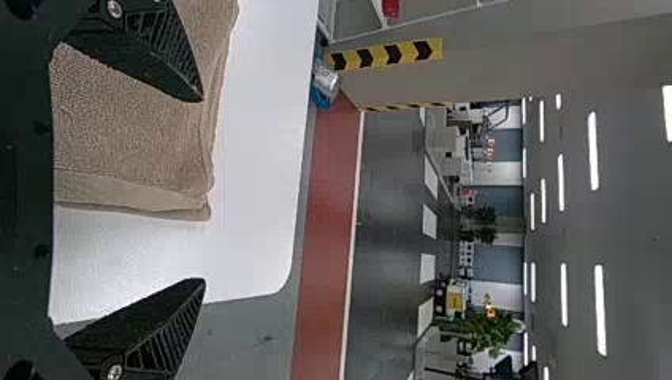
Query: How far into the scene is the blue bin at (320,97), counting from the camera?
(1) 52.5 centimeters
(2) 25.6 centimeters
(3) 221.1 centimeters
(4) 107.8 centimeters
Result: 3
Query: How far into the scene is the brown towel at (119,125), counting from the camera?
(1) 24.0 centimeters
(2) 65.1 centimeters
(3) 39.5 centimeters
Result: 1
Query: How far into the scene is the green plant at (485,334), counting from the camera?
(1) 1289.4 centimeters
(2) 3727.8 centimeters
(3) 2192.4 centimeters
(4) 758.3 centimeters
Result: 4
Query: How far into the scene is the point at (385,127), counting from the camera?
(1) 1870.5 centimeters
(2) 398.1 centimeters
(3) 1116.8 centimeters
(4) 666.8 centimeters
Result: 2
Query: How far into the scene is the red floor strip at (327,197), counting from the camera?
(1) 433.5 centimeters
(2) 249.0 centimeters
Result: 2
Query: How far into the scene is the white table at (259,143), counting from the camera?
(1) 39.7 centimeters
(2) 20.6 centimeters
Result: 1
